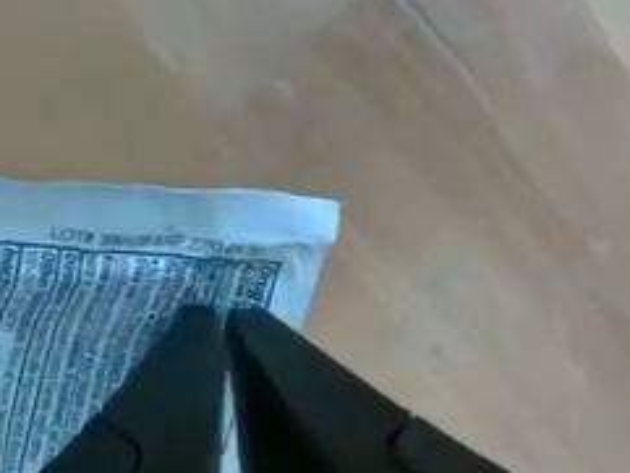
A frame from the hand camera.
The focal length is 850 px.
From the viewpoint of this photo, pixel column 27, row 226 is 96 mm away.
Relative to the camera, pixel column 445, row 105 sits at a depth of 105 mm.
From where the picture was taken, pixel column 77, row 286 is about 101 mm away.
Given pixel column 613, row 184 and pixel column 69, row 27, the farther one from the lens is pixel column 613, row 184.
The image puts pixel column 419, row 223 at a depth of 110 mm.
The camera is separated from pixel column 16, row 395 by 102 mm.
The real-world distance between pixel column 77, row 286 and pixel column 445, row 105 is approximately 49 mm.
